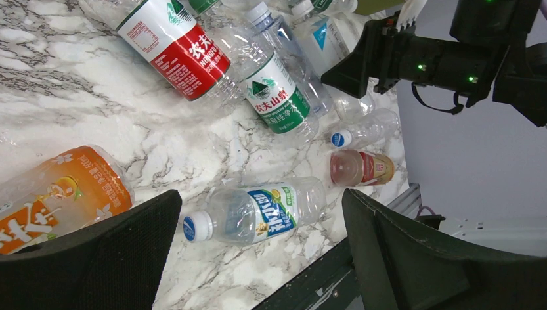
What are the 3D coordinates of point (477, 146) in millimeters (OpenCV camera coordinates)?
(523, -21, 722)

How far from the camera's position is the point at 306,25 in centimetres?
43.2

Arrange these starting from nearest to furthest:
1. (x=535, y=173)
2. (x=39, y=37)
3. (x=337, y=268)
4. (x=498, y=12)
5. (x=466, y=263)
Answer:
1. (x=466, y=263)
2. (x=39, y=37)
3. (x=498, y=12)
4. (x=337, y=268)
5. (x=535, y=173)

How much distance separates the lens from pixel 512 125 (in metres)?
0.666

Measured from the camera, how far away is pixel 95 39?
0.263 meters

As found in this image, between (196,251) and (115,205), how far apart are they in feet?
0.447

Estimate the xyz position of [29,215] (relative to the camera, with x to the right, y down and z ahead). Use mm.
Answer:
(-151, 37, 175)

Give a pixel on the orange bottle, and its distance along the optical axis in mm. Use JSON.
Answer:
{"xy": [56, 194], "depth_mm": 185}

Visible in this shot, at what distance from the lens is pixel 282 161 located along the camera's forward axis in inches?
17.14

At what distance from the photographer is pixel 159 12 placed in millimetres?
245

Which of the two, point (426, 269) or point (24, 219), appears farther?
point (24, 219)

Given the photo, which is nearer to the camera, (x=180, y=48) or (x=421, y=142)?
(x=180, y=48)

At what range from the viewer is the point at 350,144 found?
53.6 cm

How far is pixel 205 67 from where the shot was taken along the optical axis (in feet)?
0.903

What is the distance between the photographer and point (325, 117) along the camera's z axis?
52.9 cm

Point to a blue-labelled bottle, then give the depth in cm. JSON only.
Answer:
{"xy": [273, 209], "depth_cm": 32.4}

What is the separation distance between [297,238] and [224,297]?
151 mm

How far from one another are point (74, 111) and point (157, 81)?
85 mm

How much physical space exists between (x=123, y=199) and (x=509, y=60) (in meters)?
0.396
